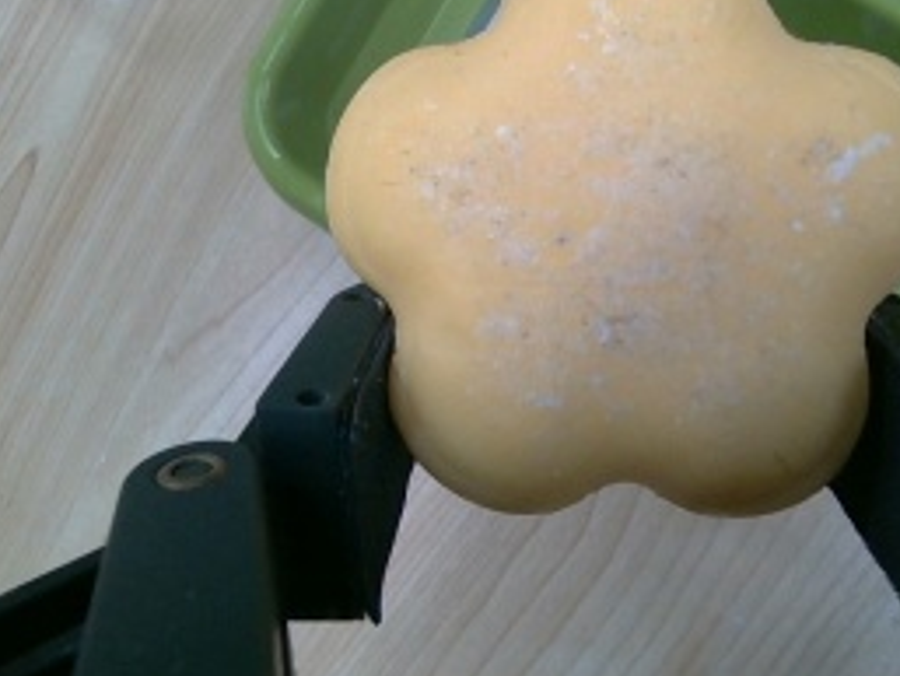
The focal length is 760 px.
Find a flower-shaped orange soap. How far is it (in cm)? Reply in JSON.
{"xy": [642, 183], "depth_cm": 7.2}
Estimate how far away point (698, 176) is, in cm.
7.2
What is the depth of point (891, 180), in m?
0.072
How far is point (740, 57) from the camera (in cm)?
7.2
